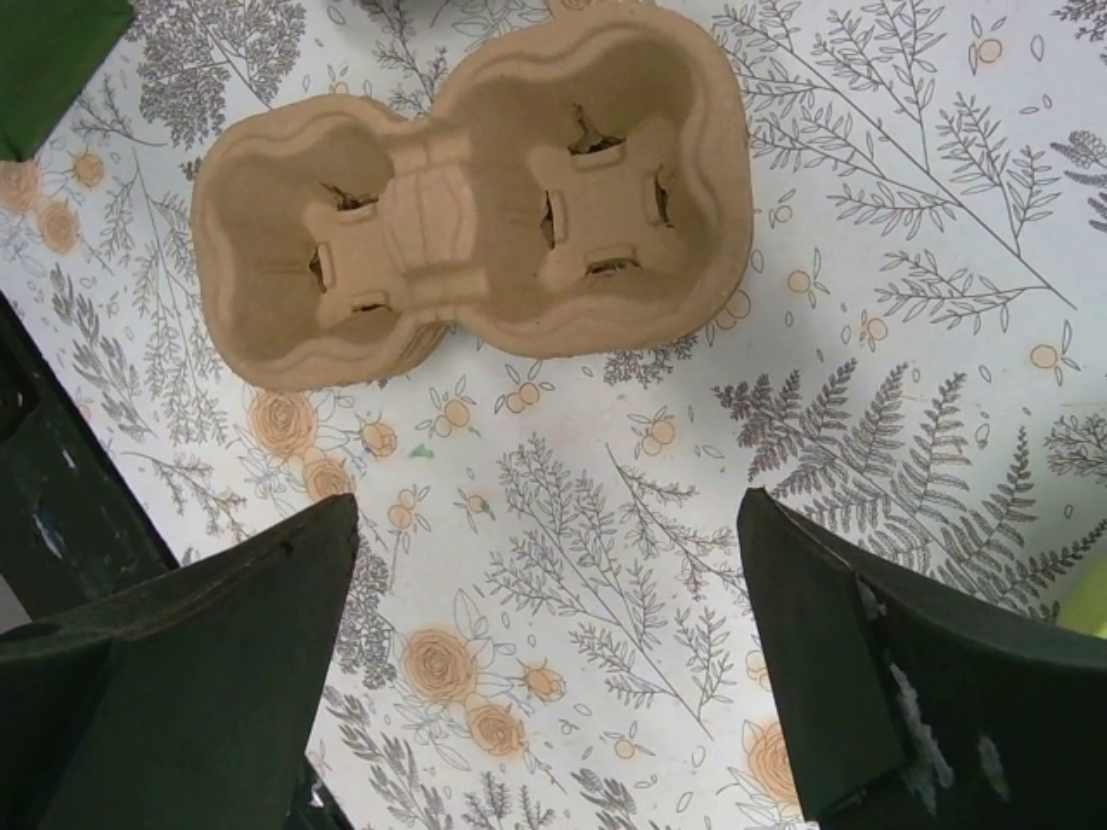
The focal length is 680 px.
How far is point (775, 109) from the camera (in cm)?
25.4
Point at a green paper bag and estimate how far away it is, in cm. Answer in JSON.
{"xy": [56, 42], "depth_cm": 32.3}
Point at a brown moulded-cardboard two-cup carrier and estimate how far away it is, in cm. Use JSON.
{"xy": [563, 211], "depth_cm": 25.9}
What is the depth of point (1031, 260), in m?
0.236
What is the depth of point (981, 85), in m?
0.233
